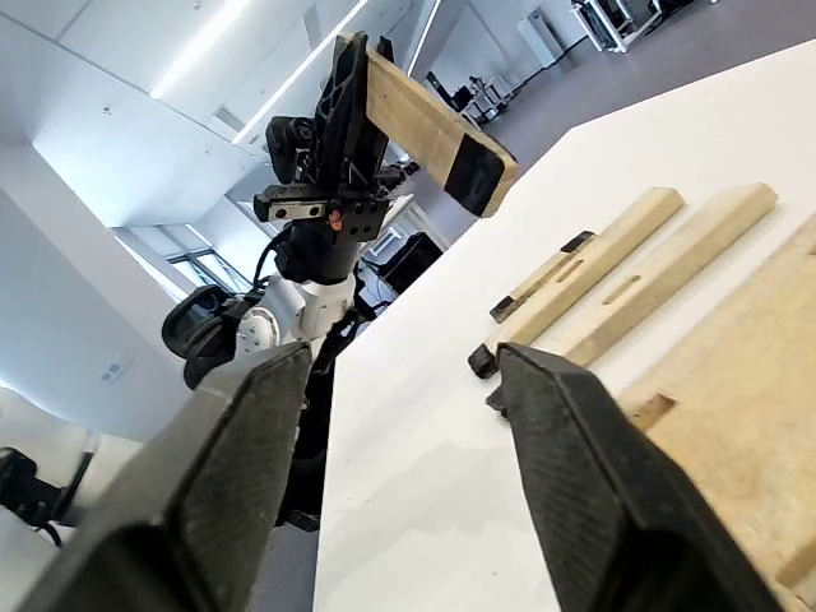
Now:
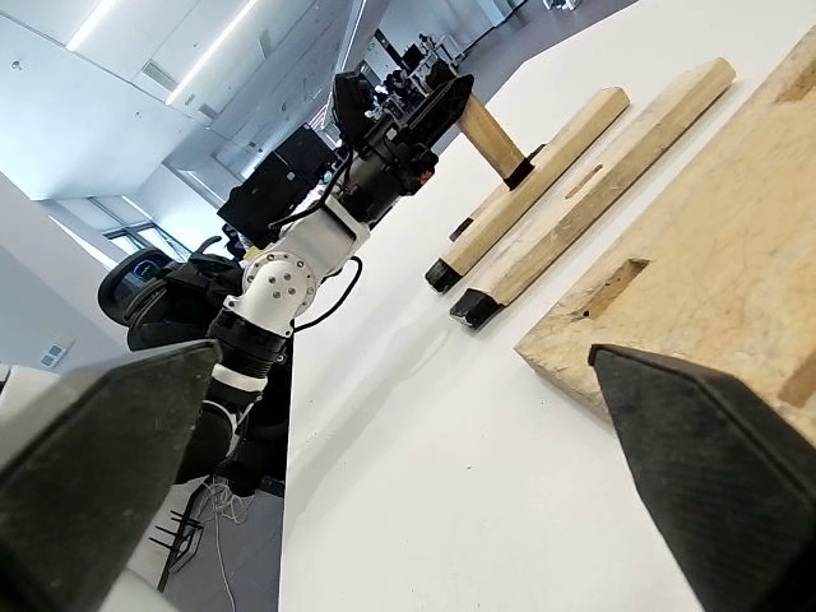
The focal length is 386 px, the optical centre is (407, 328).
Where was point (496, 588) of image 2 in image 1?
out of view
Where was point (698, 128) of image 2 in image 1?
[735, 249]
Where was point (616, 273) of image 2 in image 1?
[646, 405]
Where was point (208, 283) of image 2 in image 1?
hidden
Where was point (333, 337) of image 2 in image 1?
[374, 392]
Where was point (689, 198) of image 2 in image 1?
[717, 342]
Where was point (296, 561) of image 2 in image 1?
out of view
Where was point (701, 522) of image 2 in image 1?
on the gripper
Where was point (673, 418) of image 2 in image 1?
on the gripper
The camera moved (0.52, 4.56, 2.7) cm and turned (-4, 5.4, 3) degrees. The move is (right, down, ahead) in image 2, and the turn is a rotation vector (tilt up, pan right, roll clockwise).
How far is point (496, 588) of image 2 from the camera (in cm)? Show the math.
Match in image 1: out of view, so can't triangulate
Estimated depth ≈ 15.1 cm
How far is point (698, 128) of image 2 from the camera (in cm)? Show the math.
Match in image 1: (735, 249)
Lens distortion: small
Corrected for the turn = (735, 249) rotated by (4, -5.4, -3) degrees = (677, 212)
Parallax in y = 212 - 128 = 84 px
Pixels from centre = 212 - 328 = -116 px
Depth = (focal length * move down - pixels from centre * move ahead) / parallax = (386 * 4.56 - (-116) * 2.7) / 84 = (1760.16 - (-313.2)) / 84 = 2073.36 / 84 = 24.7 cm
